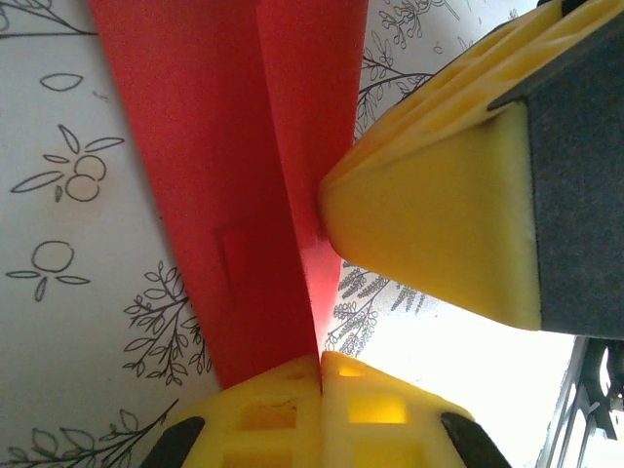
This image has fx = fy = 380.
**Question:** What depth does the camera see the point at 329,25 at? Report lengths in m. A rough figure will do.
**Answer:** 0.10 metres

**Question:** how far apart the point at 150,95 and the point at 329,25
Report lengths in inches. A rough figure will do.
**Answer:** 2 inches

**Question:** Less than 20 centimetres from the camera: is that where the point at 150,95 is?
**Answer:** yes

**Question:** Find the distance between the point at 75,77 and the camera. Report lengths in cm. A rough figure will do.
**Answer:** 7 centimetres

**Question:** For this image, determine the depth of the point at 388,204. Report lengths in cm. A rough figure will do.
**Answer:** 7 centimetres

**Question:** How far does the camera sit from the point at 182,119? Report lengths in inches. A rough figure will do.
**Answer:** 3 inches

